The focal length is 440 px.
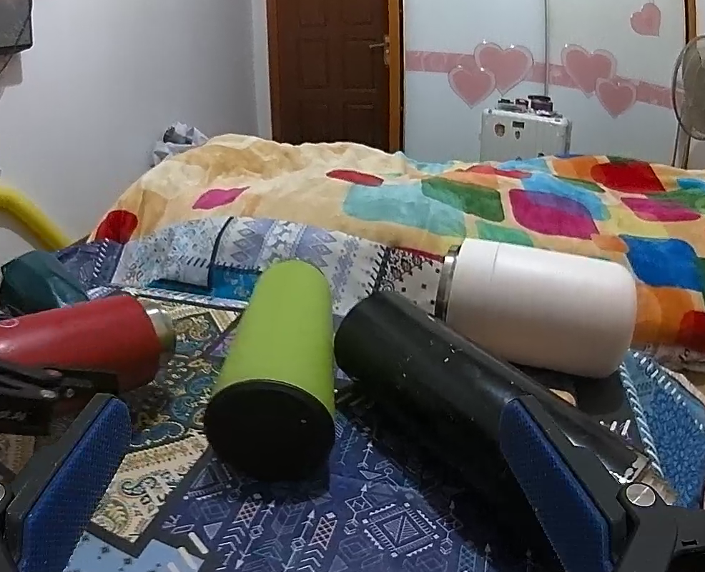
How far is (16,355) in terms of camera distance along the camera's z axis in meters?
0.16

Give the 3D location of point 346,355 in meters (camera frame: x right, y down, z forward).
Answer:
(-0.003, 0.040, 0.254)

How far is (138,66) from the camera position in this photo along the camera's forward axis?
1.56 m

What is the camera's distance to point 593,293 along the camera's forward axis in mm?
254

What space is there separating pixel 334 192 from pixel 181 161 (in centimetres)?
38.5

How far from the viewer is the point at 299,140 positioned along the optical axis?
2807mm

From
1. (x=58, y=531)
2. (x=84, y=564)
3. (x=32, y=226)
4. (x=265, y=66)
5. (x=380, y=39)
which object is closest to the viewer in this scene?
(x=58, y=531)

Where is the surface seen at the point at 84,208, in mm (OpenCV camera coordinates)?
(-988, -290, 1407)

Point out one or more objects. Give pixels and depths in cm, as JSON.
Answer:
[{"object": "green cup", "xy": [274, 368], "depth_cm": 20.0}, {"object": "dark teal cup", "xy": [38, 276], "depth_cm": 29.3}, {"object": "red cup", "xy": [75, 338], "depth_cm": 19.2}, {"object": "black cup", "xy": [455, 390], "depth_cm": 20.0}, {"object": "colourful blanket", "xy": [468, 212], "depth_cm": 67.6}, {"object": "white cup", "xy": [532, 305], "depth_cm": 26.4}]

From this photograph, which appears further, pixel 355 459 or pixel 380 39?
pixel 380 39

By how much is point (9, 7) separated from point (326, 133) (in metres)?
2.11

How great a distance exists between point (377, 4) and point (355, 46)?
313 millimetres

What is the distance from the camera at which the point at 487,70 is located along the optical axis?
6.002ft

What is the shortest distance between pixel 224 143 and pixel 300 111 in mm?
2003

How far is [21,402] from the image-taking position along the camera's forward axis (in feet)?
0.43

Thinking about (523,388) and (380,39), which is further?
(380,39)

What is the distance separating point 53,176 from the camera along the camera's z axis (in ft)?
4.05

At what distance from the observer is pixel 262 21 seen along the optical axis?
2469 mm
